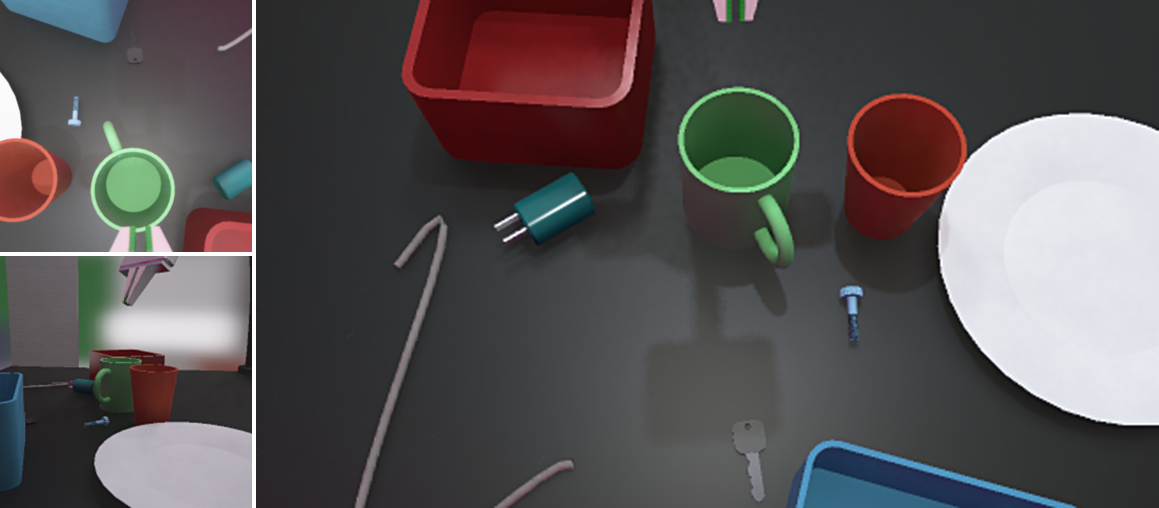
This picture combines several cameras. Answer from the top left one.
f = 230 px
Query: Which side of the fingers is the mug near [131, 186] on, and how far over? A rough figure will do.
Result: left: 1cm
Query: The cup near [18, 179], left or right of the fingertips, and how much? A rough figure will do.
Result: left: 13cm
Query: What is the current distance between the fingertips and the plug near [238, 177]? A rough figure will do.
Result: around 19cm
